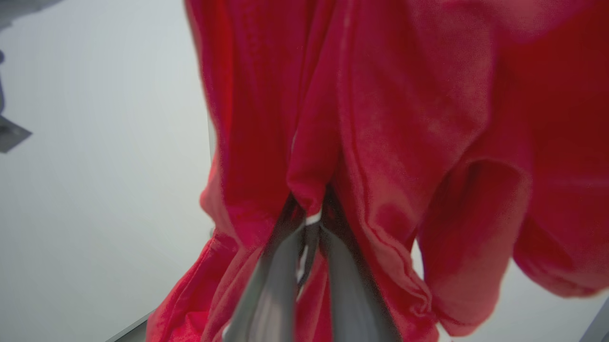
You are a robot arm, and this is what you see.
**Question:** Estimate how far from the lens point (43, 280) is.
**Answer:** About 17.8 in from the camera.

